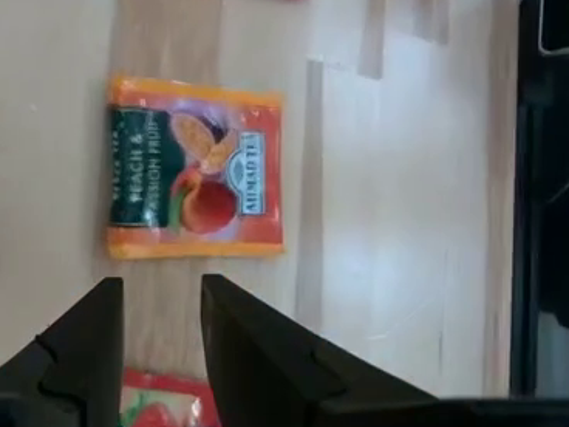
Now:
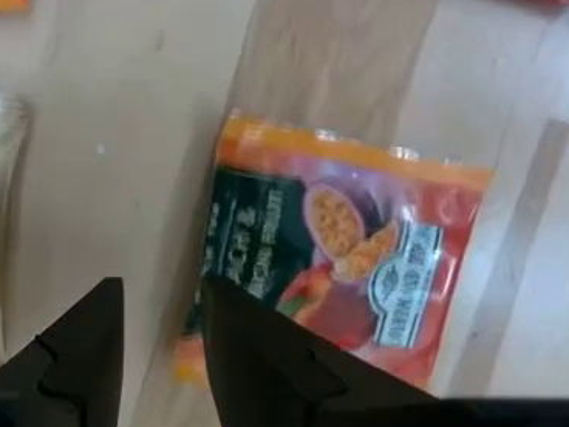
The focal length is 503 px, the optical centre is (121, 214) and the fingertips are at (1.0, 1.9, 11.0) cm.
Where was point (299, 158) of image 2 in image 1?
[163, 97]
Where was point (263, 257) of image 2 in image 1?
[153, 163]
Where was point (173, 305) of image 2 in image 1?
[100, 205]
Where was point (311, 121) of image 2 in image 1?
[163, 74]
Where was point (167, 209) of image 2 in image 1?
[83, 140]
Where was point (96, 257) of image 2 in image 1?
[43, 176]
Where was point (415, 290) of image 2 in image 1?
[255, 173]
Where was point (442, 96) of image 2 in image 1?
[241, 52]
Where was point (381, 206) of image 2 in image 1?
[220, 122]
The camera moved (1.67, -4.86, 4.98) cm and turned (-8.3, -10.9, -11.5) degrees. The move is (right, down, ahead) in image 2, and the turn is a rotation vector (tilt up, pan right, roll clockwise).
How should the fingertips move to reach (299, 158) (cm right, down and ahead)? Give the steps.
In image 1: (163, 97)
Lens distortion: small
With the camera's turn undone = (163, 97) rotated by (8.3, 10.9, 11.5) degrees = (299, 33)
Parallax in y = 33 − 158 = -125 px
Pixels from centre = 33 − 214 = -181 px
Depth = (focal length × move down − pixels from centre × move ahead) / parallax = (503 × (-4.86) − (-181) × 4.98) / (-125) = (-2444.58 − (-901.38)) / (-125) = -1543.2 / (-125) = 12.3 cm
Right of the camera = (x − centre x) × depth / focal length = (299 − 121) × 12.3 / 503 = 4.4 cm
Down from the camera = (y − centre y) × depth / focal length = (158 − 214) × 12.3 / 503 = -1.4 cm
Offset = (right, down, depth) − fingertips = (4.4, -1.4, 12.3) − (1.0, 1.9, 11.0) = (3.4, -3.3, 1.3) cm
Between the fingers? no
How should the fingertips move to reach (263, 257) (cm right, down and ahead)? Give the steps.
In image 1: (153, 163)
Lens distortion: small
With the camera's turn undone = (153, 163) rotated by (8.3, 10.9, 11.5) degrees = (271, 103)
Parallax in y = 103 − 257 = -154 px
Pixels from centre = 103 − 214 = -111 px
Depth = (focal length × move down − pixels from centre × move ahead) / parallax = (503 × (-4.86) − (-111) × 4.98) / (-154) = (-2444.58 − (-552.78)) / (-154) = -1891.8 / (-154) = 12.3 cm
Right of the camera = (x − centre x) × depth / focal length = (263 − 121) × 12.3 / 503 = 3.5 cm
Down from the camera = (y − centre y) × depth / focal length = (257 − 214) × 12.3 / 503 = 1.1 cm
Offset = (right, down, depth) − fingertips = (3.5, 1.1, 12.3) − (1.0, 1.9, 11.0) = (2.5, -0.8, 1.3) cm
Between the fingers? no
